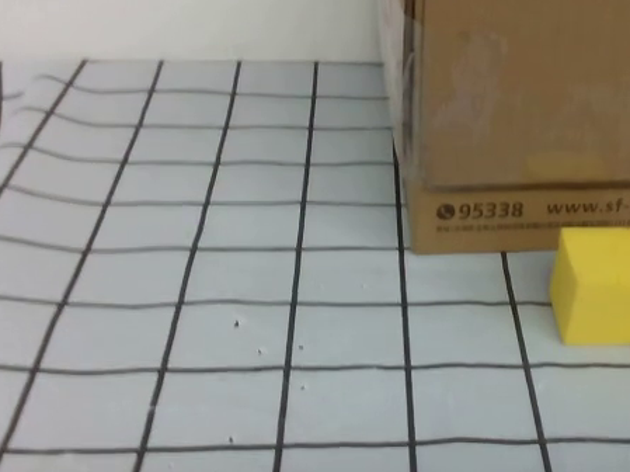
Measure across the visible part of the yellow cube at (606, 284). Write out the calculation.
Actual size ≈ 5.1 cm
Opposite edges: (606, 228), (606, 344)
Apparent size = 344 - 228 = 116 px
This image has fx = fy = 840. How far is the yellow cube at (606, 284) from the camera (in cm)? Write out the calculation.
Distance = focal length × actual size / apparent size = 840 × 5.1 / 116 = 36.9 cm
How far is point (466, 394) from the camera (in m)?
0.348
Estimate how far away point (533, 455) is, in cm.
32.4
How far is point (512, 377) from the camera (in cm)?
35.7
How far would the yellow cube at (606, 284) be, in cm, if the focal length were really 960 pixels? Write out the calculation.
Distance = focal length × actual size / apparent size = 960 × 5.1 / 116 = 42.2 cm
